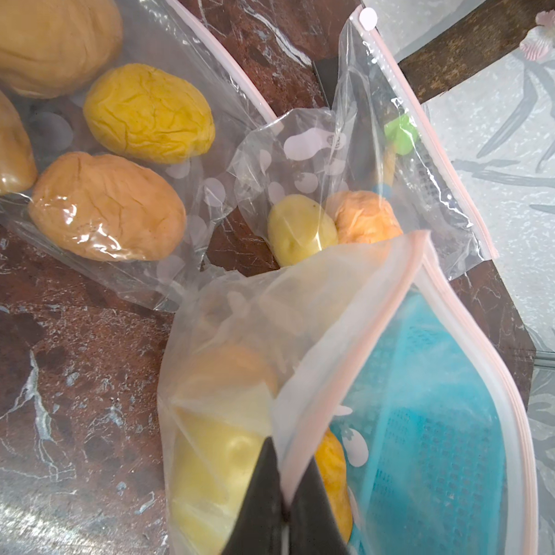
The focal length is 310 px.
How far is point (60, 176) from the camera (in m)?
0.175
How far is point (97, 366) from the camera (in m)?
0.223
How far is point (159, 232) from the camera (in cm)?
20.8
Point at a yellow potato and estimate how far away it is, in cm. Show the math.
Pixel: (302, 232)
Endpoints: (268, 240), (326, 213)
Size in pixels = √((326 - 268)² + (240 - 213)²) = 64 px
Physical size ≈ 5.4 cm
Distance from the camera = focal length × physical size / size in pixels = 310 × 5.4 / 64 = 26.2 cm
